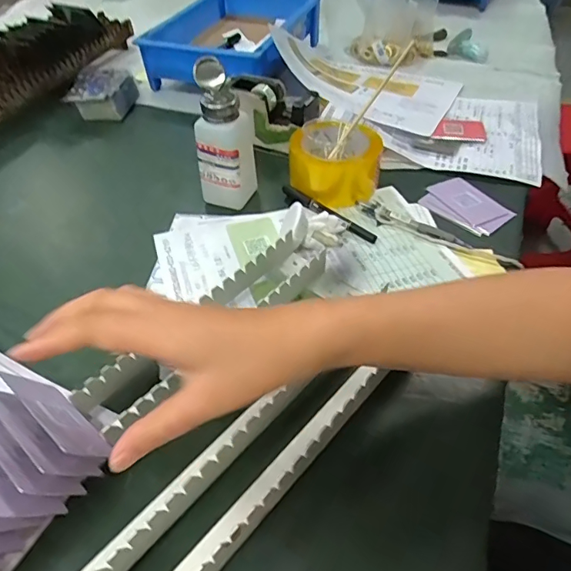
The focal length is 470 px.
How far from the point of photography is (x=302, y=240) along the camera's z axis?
18.93 inches

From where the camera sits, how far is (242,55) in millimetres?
668

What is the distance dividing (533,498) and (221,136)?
3.342ft

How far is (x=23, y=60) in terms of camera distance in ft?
2.357

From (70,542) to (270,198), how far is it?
0.400 meters

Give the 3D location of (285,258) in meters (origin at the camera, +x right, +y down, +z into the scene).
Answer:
(0.000, -0.026, 0.465)

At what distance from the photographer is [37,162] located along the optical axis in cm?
64.2

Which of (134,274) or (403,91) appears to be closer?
(134,274)

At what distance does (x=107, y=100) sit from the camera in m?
0.687

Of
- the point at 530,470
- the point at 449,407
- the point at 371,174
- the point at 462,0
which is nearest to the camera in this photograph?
the point at 449,407

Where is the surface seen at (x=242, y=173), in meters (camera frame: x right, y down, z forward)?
(-0.048, -0.126, 0.529)

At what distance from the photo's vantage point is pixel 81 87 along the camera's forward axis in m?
0.709

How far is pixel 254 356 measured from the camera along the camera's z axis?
255 mm

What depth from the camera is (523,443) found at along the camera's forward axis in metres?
1.107

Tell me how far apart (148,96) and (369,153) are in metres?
0.406

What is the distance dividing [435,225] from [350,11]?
51.7 cm

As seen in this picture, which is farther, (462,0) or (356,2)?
(462,0)

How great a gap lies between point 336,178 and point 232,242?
14.0cm

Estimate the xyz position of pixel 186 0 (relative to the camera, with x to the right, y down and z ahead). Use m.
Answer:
(-0.212, -0.611, 1.006)

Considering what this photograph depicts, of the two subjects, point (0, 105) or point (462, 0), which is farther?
point (462, 0)

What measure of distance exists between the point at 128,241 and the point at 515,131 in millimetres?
531

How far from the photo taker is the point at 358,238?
512mm

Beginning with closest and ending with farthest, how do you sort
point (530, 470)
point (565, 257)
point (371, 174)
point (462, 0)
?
point (371, 174), point (462, 0), point (530, 470), point (565, 257)
